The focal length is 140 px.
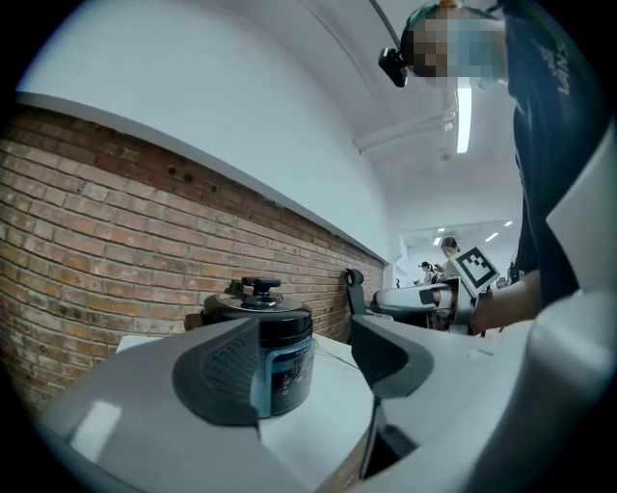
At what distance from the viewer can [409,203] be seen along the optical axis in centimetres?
262.1

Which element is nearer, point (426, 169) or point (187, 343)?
point (187, 343)

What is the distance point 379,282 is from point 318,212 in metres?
2.12

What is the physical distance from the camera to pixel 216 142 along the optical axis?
0.42m

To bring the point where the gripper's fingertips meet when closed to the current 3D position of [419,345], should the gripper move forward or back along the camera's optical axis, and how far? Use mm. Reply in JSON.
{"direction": "back", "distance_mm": 68}

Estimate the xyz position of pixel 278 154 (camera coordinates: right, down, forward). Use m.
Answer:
(-0.149, -0.466, 0.652)

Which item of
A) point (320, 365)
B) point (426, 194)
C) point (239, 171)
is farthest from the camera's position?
point (426, 194)

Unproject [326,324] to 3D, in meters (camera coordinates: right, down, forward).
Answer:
(0.151, 0.628, 1.095)

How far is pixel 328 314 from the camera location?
1.12 m

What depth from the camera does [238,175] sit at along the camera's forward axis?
540mm

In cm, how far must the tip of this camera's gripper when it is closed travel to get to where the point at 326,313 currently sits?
111.1

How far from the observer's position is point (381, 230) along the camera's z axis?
2141 millimetres

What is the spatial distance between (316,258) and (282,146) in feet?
2.48

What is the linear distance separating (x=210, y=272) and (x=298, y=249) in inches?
20.79

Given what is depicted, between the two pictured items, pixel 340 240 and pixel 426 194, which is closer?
pixel 340 240

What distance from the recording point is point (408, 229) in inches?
100.82

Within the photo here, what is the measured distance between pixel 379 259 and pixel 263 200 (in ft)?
7.04

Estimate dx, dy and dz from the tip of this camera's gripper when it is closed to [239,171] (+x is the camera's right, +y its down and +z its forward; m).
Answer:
(-0.283, -0.357, 0.408)

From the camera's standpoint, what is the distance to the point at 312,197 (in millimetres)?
847

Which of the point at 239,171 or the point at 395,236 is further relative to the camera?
the point at 395,236

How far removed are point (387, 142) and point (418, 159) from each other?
1007 millimetres

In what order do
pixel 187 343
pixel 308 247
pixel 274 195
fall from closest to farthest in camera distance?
1. pixel 187 343
2. pixel 274 195
3. pixel 308 247

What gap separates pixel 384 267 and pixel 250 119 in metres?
2.98

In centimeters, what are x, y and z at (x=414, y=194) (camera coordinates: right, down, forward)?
(224.3, -112.2, 257.4)

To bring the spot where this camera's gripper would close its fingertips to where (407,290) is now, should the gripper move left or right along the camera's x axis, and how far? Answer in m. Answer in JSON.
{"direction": "right", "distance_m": 0.117}

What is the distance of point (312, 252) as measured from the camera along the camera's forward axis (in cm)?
103.3

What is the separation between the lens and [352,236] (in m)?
1.25
